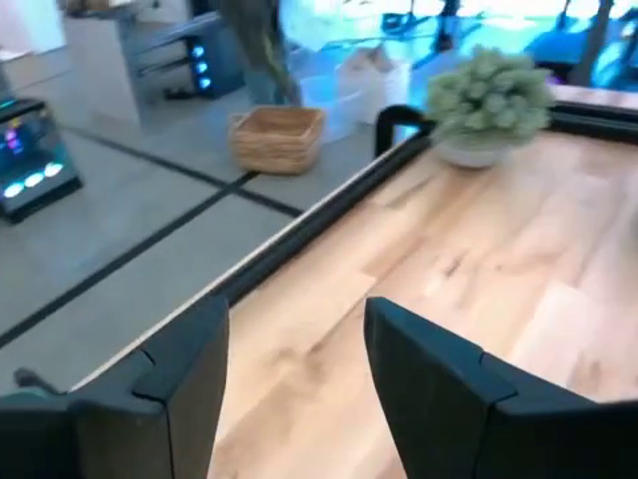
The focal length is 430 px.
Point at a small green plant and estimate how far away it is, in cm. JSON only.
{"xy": [489, 101], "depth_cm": 48.9}
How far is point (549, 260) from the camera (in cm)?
42.6
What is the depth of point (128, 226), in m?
2.14
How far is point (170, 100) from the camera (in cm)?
354.4
